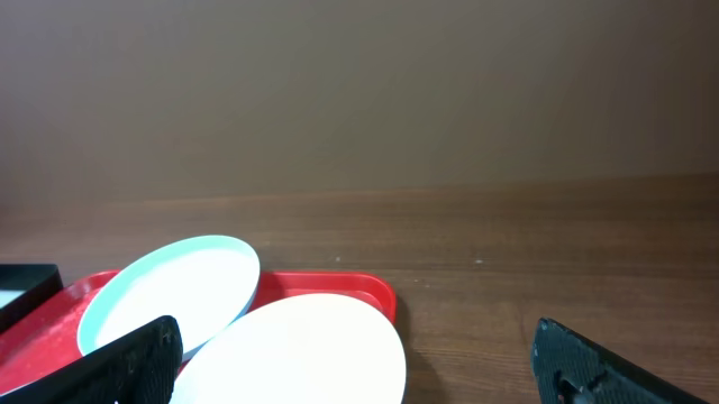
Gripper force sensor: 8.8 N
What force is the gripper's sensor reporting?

8.8 N

When you look at this photo, can you tell me which of the two, the white plate at (303, 354) or the back aqua plate at (169, 293), is positioned farther away from the camera that took it?

The back aqua plate, it's more distant.

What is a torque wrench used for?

It tightens a bolt or nut to a chosen torque.

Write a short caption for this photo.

A robot gripper reaches over a wooden table toward dishes by a red tray.

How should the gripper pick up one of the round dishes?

Gently pinch it by the rim.

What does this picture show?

Two pale, round dishes sit in and around a red tray on a dark wooden surface, with a black object at the left edge and two dark gripper fingers in the foreground.

